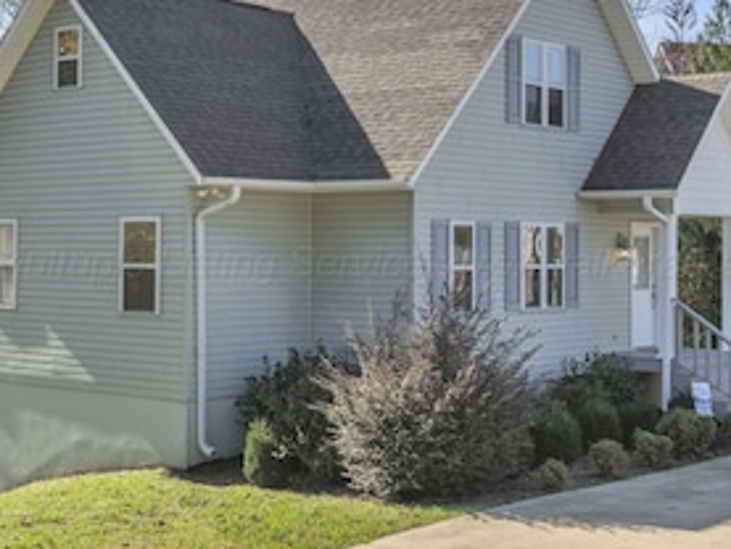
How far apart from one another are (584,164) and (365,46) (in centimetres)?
384

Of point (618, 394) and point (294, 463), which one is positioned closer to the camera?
point (294, 463)

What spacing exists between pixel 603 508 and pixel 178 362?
18.8 feet

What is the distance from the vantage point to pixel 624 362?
19578 mm

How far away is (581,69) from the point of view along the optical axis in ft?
64.3

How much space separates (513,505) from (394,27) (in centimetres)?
790

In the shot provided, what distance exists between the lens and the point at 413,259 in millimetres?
16655

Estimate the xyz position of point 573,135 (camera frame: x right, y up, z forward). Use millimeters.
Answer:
(3122, 2086, 19399)

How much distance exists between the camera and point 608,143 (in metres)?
20.1

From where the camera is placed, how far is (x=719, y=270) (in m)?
24.7

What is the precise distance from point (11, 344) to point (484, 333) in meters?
7.62

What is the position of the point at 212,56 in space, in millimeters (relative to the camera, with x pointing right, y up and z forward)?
(-2160, 3068, 17868)

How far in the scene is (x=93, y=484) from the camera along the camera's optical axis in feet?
51.5

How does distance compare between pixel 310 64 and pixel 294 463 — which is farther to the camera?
pixel 310 64

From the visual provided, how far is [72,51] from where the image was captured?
17524 millimetres

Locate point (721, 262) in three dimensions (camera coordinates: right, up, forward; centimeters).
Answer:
(630, 21, 2305)

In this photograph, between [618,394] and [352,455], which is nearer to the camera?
[352,455]

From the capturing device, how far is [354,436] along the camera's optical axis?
14092 mm

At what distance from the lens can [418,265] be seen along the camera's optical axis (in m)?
16.7

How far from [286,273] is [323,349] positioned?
119 cm

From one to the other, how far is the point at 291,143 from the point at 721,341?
7.80m
